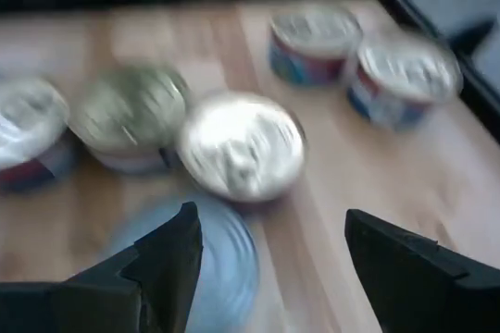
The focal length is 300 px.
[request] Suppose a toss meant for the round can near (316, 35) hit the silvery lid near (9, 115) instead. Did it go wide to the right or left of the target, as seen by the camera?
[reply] left
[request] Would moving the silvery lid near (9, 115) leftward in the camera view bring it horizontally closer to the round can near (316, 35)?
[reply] no
